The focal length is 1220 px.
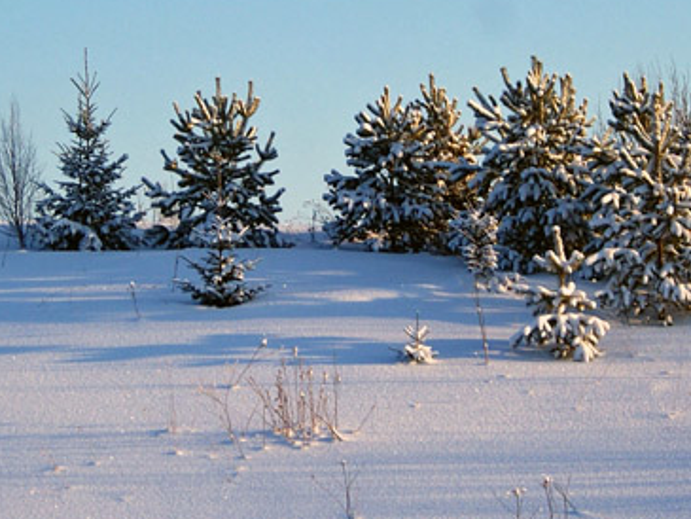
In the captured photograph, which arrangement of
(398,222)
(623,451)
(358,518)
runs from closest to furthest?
(358,518) → (623,451) → (398,222)

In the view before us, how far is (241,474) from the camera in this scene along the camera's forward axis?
697 centimetres

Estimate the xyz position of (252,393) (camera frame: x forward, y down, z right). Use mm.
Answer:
(8617, 944, -658)

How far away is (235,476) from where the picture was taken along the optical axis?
6936 millimetres

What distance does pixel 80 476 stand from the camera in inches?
268

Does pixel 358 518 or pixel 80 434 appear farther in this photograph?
pixel 80 434

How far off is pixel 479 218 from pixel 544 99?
1567 millimetres

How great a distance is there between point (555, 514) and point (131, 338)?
4.87 meters

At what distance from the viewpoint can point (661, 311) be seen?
1142cm

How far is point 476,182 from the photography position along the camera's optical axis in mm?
13953

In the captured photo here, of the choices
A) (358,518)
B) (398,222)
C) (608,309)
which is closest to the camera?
(358,518)

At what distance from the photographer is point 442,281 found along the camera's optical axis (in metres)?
13.1

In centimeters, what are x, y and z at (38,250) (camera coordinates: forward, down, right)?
(1547, -11, -397)

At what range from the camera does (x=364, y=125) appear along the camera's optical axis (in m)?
15.4

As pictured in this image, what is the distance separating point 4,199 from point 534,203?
7.62m

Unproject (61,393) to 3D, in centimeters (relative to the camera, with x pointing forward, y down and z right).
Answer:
(853, 96, -202)

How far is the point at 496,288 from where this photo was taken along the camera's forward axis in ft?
41.8

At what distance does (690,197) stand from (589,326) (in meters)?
2.09

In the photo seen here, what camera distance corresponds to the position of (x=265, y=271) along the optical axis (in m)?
13.3

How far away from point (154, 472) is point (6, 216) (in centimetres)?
1079

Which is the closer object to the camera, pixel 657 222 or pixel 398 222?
pixel 657 222

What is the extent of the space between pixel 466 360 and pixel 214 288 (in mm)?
2866

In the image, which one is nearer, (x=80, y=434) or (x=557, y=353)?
(x=80, y=434)
